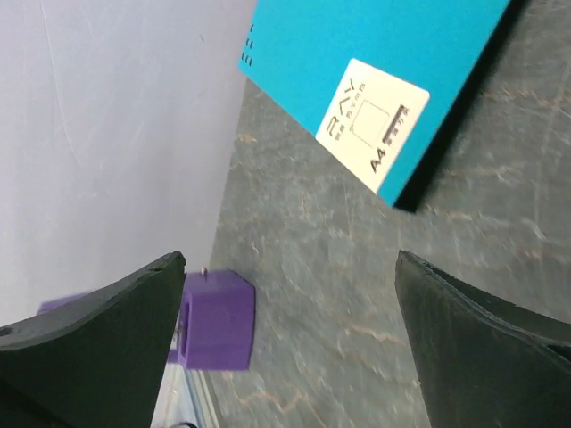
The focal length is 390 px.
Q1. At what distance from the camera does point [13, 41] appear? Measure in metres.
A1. Maybe 0.415 m.

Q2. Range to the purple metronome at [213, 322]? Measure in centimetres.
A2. It's about 38.6 cm away.

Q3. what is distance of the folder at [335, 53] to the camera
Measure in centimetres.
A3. The camera is 26.7 cm from the folder at [335, 53].

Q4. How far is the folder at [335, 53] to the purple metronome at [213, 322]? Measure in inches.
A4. Roughly 10.7 in in a straight line.

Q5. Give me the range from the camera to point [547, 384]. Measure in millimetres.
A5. Somewhere near 60 mm.

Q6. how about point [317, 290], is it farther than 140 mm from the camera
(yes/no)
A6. yes

